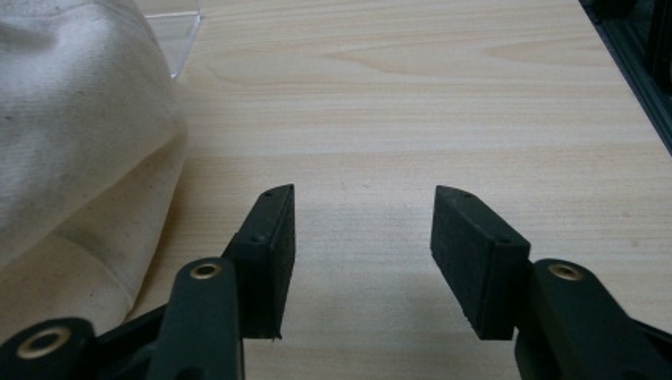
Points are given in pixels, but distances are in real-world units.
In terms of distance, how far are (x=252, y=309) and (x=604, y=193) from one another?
0.138m

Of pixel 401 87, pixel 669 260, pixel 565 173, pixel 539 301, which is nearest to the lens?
pixel 539 301

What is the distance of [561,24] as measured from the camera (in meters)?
0.187

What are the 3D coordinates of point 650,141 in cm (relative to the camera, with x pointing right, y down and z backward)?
(13.2, -2.0, -14.3)

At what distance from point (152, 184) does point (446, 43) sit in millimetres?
162

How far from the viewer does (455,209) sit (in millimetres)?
85

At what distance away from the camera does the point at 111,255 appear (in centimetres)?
11.3

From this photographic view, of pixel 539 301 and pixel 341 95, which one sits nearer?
pixel 539 301

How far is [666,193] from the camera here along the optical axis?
13.0 centimetres

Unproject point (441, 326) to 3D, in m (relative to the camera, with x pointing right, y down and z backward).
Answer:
(0.035, 0.046, -0.114)

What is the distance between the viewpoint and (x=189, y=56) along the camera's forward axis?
0.208 meters

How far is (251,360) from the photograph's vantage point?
115 millimetres

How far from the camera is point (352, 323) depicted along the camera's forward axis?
0.117m

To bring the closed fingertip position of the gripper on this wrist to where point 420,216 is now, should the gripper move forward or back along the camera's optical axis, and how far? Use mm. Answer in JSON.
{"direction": "forward", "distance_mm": 23}

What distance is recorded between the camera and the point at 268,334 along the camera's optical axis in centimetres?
7.6

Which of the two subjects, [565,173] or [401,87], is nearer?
[565,173]

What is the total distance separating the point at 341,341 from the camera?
11.5 centimetres

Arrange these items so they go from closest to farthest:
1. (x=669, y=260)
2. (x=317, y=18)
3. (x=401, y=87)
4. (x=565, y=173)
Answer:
(x=669, y=260)
(x=565, y=173)
(x=401, y=87)
(x=317, y=18)

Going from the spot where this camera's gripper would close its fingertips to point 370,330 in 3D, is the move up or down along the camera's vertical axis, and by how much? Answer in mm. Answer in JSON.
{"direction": "down", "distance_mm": 41}

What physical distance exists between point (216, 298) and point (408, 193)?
9.8 centimetres

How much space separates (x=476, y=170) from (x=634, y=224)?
0.190 feet

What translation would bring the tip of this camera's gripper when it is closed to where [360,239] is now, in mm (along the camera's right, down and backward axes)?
(1, 13, -21)

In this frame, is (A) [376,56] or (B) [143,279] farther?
(A) [376,56]

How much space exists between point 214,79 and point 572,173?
0.182 metres

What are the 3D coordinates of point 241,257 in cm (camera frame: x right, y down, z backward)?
(-2.0, 1.4, -7.2)

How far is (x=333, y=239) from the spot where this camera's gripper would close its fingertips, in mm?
27

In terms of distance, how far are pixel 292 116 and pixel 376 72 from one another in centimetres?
5.1
